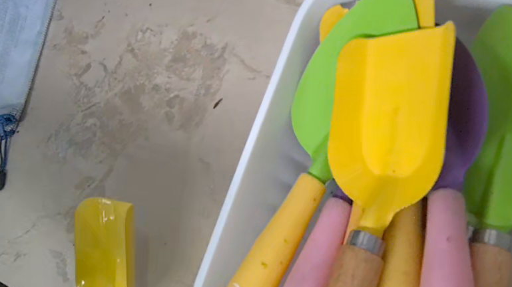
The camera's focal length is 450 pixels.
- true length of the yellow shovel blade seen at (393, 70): 9.9 centimeters.
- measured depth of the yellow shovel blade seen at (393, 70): 23.7 centimeters.
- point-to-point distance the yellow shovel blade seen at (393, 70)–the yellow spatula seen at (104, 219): 21.8 centimeters.
